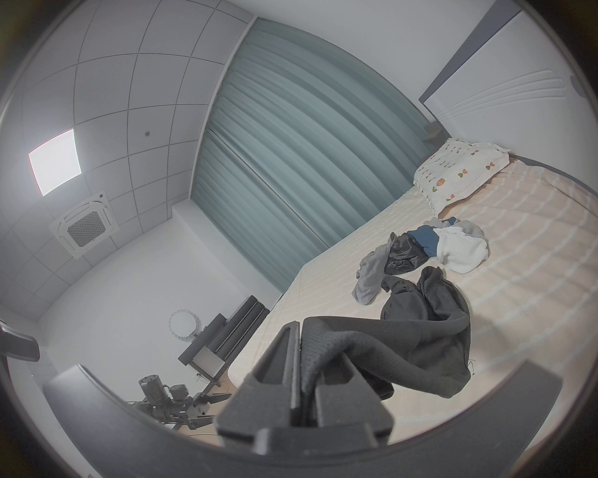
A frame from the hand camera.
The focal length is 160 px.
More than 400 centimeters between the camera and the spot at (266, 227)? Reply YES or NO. NO
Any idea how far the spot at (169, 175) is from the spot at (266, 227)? 189 centimeters
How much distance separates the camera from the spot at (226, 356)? 207 centimeters
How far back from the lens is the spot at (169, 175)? 212 centimeters
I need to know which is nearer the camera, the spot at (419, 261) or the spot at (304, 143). the spot at (419, 261)
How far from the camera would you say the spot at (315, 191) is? 179 centimeters
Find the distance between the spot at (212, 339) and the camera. 213 centimeters
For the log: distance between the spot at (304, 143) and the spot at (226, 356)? 314 centimeters
